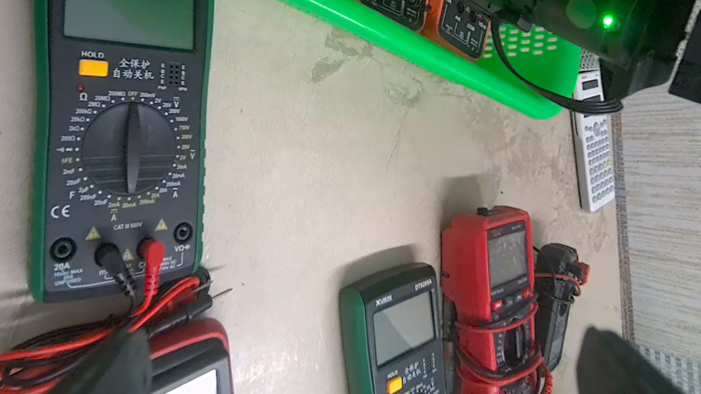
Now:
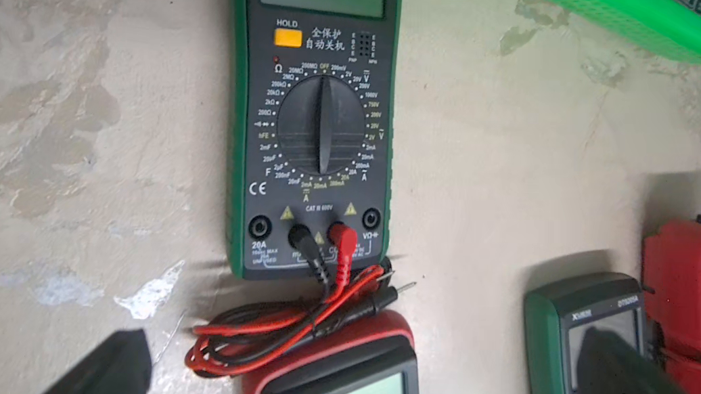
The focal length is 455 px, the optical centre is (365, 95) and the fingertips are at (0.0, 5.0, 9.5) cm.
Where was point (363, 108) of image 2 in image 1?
[174, 131]
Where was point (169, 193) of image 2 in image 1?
out of view
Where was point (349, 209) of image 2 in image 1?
[160, 225]
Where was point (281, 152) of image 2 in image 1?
[87, 176]
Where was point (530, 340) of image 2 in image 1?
[345, 330]
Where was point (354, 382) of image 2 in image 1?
[165, 386]
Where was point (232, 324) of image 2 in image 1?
[30, 349]
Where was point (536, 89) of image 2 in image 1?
[346, 111]
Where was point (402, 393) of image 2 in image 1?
[216, 390]
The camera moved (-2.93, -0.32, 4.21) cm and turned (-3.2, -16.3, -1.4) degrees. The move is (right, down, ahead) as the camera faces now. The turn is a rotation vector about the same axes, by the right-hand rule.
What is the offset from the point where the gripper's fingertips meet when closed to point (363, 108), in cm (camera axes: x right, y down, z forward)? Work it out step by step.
Same point in image 1: (174, 131)
Lens distortion: small
Without the rotation = (174, 131) rotated by (3.2, 16.3, 1.4) degrees = (313, 101)
Parallax in x = 313 - 363 = -50 px
Pixels from centre = 313 - 365 = -52 px
Depth = (focal length * move right - pixels from centre * move ahead) / parallax = (455 * (-2.93) - (-52) * 4.21) / (-50) = (-1333.15 - (-218.92)) / (-50) = -1114.23 / (-50) = 22.3 cm
Right of the camera = (x - centre x) * depth / focal length = (363 - 365) * 22.3 / 455 = -0.1 cm
Down from the camera = (y - centre y) * depth / focal length = (108 - 95) * 22.3 / 455 = 0.6 cm
Offset = (right, down, depth) - fingertips = (-0.1, 0.6, 22.3) - (0.0, 5.0, 9.5) = (-0.1, -4.4, 12.8) cm
Between the fingers? no
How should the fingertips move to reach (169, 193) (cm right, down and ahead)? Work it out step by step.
Same point in image 1: out of view, so can't triangulate
Depth by eye: about 20.8 cm
Right of the camera: about -9.0 cm
Down from the camera: about 4.2 cm
Offset = (right, down, depth) - fingertips = (-9.0, 4.2, 20.8) - (0.0, 5.0, 9.5) = (-9.0, -0.8, 11.3) cm
Between the fingers? no
